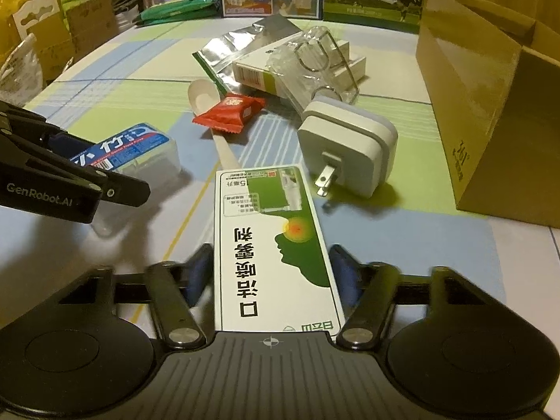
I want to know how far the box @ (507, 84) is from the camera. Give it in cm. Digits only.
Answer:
12.3
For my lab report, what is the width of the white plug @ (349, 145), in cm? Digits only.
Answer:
6.2
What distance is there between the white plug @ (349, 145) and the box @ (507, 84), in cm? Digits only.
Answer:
10.7
